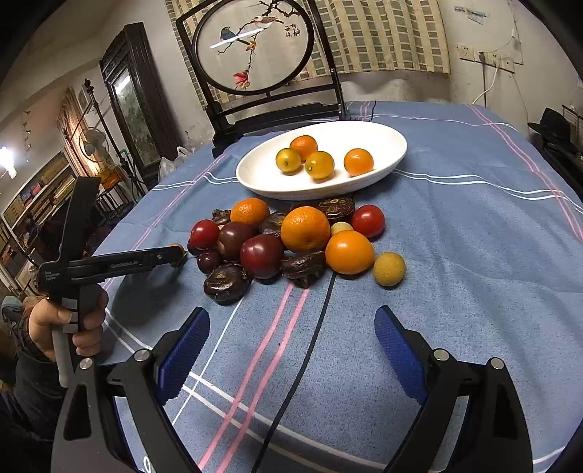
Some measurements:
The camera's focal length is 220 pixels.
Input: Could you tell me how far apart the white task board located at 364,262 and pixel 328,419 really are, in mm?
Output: not in this picture
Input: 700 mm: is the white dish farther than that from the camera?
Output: no
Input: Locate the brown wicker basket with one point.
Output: not in this picture
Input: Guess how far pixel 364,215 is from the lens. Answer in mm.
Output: about 192 mm
